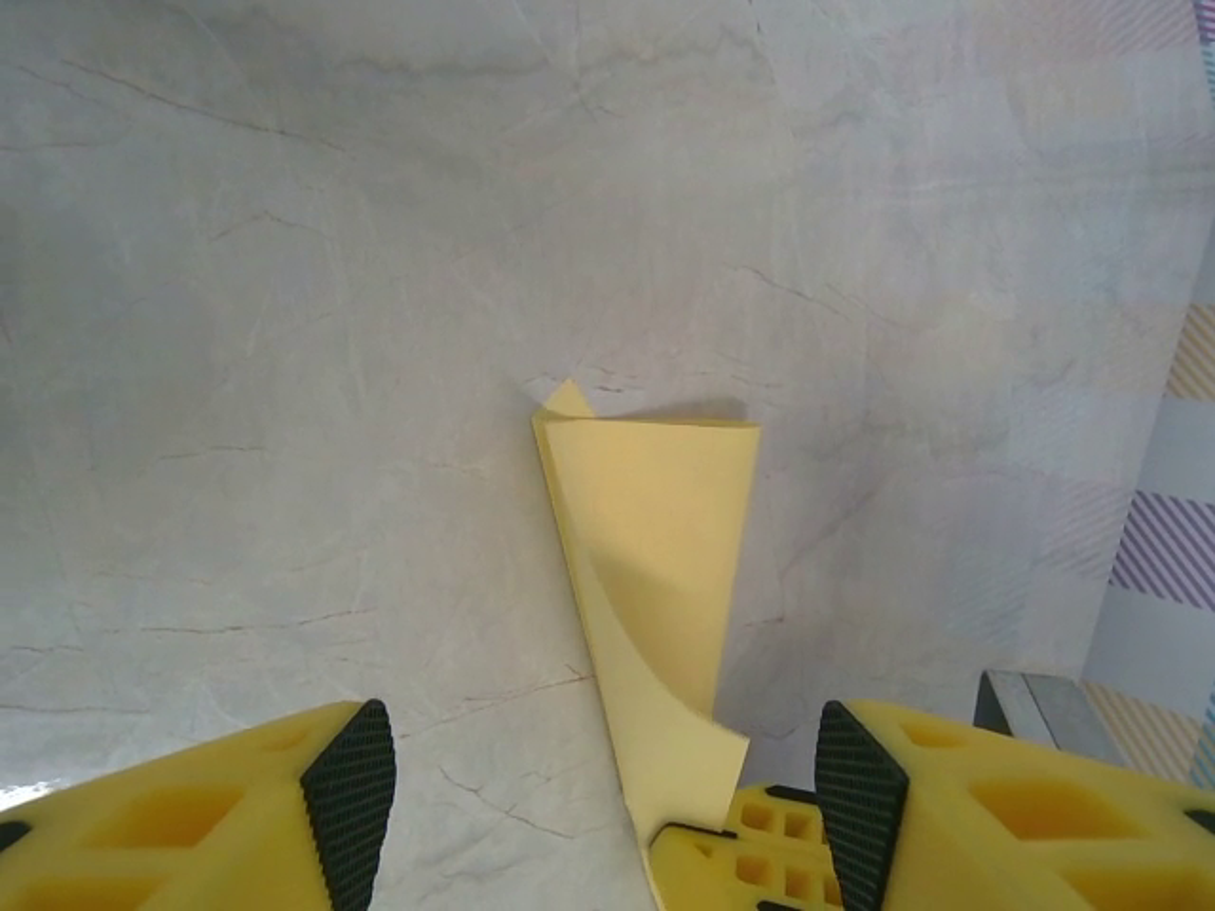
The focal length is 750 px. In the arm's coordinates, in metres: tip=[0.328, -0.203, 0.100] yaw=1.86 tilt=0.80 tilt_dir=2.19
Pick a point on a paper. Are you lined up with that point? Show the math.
Paper: pixel (665, 551)
Spot straight below the gripper: (320, 571)
Offset right in the picture ≈ 0.092 m
Offset up in the picture ≈ -0.016 m (measured parallel to the ground, though from here the point appears above the landing spot)
Picture right, in the arm's axes = (cos(yaw), sin(yaw)) = (cos(1.86), sin(1.86)) = (-0.285, 0.958)
Picture up, in the arm's axes = (-sin(yaw), cos(yaw)) = (-0.958, -0.285)
Move = offset right · picture right + offset up · picture up = 0.092 · (-0.285, 0.958) + (-0.016) · (-0.958, -0.285) = (-0.011, 0.093) m
Target = tip + move = (0.328, -0.203) + (-0.011, 0.093) = (0.317, -0.110) m
Length of the move = √((-0.011)² + 0.093²) = 0.094 m
Lined up (within 0.02 m)? 0.094 ≥ 0.02, so no
